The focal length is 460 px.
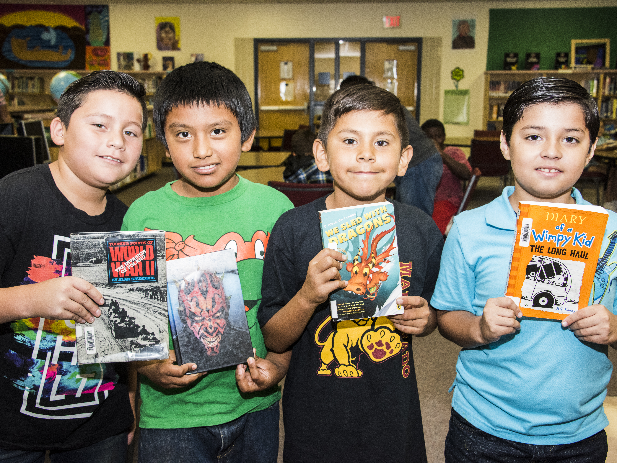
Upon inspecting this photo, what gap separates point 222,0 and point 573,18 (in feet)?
24.1

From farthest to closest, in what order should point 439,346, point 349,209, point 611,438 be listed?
point 439,346
point 611,438
point 349,209

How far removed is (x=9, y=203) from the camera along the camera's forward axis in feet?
3.25

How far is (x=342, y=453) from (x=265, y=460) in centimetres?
19

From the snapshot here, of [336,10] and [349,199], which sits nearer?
[349,199]

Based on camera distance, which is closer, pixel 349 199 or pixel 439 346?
pixel 349 199

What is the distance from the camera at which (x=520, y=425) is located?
0.99m

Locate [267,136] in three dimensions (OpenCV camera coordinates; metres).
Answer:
(-0.73, -1.68, 8.25)

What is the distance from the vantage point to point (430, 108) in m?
10.4

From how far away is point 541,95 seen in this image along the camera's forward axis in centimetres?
100

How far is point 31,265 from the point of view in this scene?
1.02m

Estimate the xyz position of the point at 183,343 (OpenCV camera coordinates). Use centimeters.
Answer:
(-26, 24, 97)

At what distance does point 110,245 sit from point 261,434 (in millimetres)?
571

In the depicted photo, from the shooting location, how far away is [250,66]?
10.3 metres

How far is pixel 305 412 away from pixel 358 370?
6.1 inches

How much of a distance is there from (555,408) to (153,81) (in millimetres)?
10322

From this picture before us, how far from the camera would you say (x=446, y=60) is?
10070 millimetres

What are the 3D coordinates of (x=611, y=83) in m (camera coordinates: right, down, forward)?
(6.20, -3.04, 9.58)

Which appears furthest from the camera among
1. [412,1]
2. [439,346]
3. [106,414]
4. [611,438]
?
[412,1]

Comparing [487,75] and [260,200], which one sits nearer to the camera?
[260,200]

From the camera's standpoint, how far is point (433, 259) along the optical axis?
1.10 meters

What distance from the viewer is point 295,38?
10.2 m

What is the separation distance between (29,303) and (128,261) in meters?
0.21
